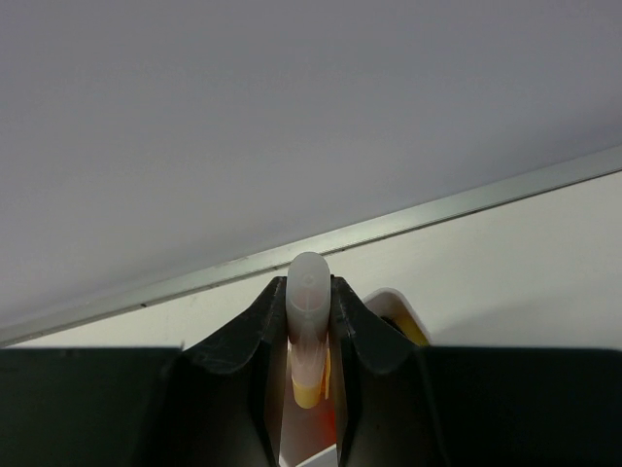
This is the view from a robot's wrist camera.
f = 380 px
How far is the highlighter near column 309, row 321 from where the picture was taken in mm? -> 122 millimeters
quick check: the metal strip near column 389, row 229 or the point at column 379, row 93 closer to cam? -> The point at column 379, row 93
distance from camera to the point at column 352, row 442 in mm? -> 65 millimeters
depth of the point at column 577, row 440
(in mm) -> 28 millimeters
Is the point at column 392, row 296 or is the point at column 384, row 181 the farther one from the camera? -> The point at column 384, row 181
Say which is nearer to the lens: the point at column 475, row 427 or the point at column 542, row 312. -> The point at column 475, row 427
Next, the distance between the highlighter near column 309, row 321 and the point at column 542, row 312. (in mm) -> 222 millimeters
